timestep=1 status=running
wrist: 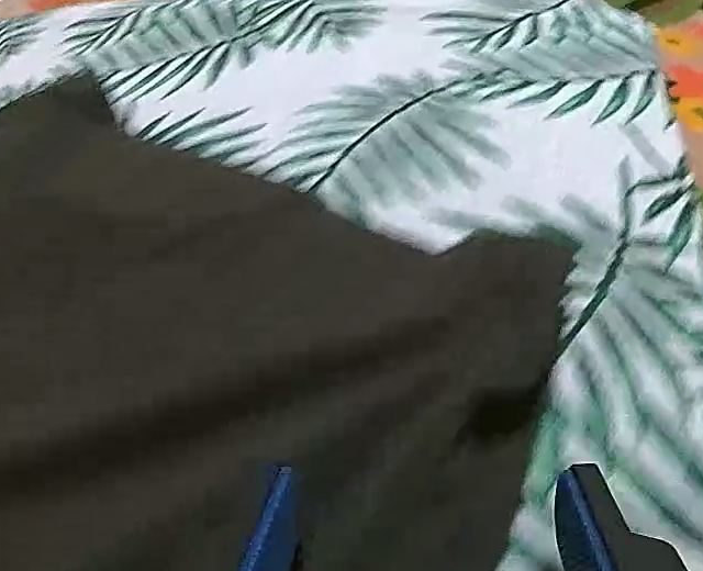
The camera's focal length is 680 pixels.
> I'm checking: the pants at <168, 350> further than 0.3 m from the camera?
No
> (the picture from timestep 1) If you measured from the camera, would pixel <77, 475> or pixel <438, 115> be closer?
Pixel <77, 475>
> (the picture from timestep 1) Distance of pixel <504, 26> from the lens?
0.287 m
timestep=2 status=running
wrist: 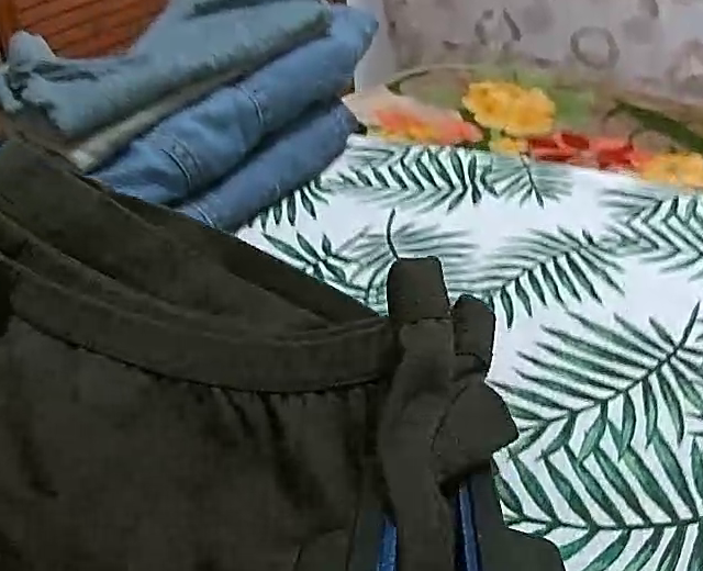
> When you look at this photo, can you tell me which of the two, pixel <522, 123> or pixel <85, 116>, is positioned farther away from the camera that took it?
Pixel <522, 123>
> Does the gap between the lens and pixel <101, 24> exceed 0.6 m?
Yes
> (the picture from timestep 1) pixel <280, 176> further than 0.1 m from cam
Yes
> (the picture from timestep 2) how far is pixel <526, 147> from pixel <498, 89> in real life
0.309 m
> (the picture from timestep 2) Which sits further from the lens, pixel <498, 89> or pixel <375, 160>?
Pixel <498, 89>
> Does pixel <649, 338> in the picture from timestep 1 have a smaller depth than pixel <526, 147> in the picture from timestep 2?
Yes
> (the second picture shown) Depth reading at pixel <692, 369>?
0.280 m
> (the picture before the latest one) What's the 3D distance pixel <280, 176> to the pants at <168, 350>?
0.083 m
